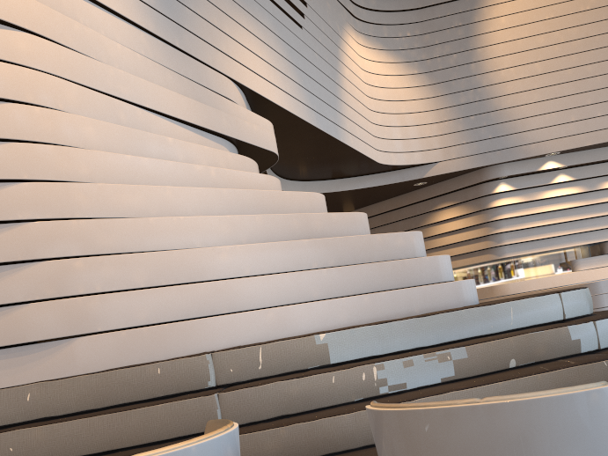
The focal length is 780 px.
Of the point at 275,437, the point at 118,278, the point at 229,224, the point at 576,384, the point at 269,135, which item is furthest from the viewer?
the point at 269,135

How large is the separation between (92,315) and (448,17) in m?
8.88

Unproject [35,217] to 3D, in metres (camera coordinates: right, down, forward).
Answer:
(-1.20, -0.05, 3.40)

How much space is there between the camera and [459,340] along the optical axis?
4242mm

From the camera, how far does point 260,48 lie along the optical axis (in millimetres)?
6681

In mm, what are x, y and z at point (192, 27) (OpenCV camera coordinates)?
(-772, -1371, 5409)

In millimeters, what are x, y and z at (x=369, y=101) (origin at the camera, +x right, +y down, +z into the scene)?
(841, -1641, 10408)

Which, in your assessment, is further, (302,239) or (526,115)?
(526,115)

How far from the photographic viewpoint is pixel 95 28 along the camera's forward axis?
166 inches

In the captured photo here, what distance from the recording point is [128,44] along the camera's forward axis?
4517 millimetres

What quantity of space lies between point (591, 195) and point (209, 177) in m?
8.29

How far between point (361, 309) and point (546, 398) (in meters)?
2.79

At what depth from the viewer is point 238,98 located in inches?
237

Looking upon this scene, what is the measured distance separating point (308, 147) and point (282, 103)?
1765mm

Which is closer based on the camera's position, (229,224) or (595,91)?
(229,224)

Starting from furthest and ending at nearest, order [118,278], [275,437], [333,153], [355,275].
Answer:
[333,153] → [355,275] → [118,278] → [275,437]

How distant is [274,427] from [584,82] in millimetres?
8931

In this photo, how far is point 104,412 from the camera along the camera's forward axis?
10.8 ft

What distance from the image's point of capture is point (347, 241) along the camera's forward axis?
459 centimetres

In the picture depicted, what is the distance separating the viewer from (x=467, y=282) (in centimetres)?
484

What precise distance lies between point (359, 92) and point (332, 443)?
23.5 feet

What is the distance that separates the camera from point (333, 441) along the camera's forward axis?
3364mm

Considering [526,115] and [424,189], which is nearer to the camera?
[526,115]
